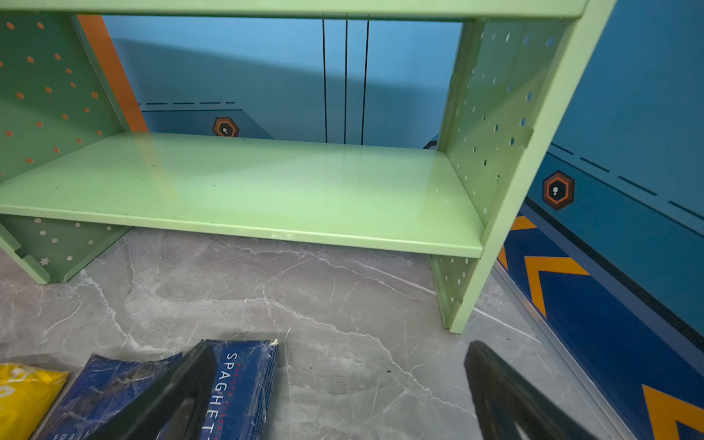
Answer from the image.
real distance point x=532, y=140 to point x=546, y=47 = 5.8 centimeters.
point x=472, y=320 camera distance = 29.1 centimeters.
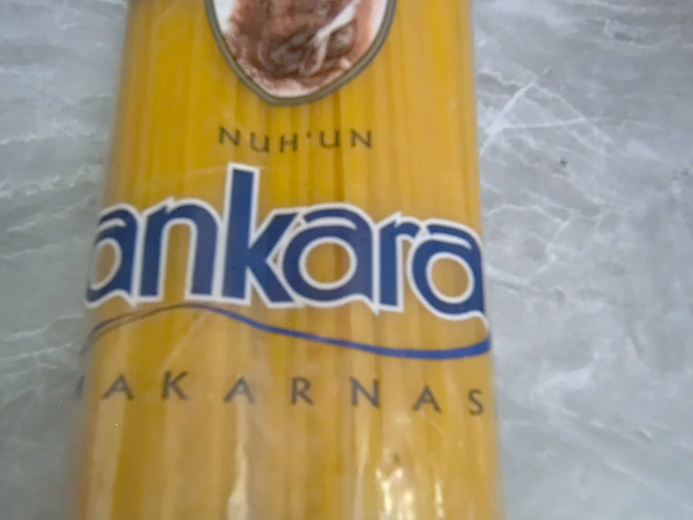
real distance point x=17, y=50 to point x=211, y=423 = 11.5 centimeters.
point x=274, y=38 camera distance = 10.2 centimeters.
